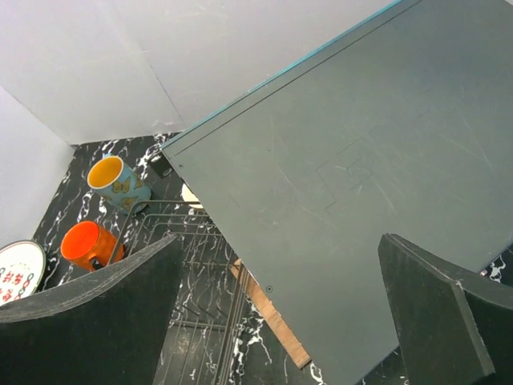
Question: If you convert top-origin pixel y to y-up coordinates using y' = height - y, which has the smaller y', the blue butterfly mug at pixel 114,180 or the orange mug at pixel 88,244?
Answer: the orange mug

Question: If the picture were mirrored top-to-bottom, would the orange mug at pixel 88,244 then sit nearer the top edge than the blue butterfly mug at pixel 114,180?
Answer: yes

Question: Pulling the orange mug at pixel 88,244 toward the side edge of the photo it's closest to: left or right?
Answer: left

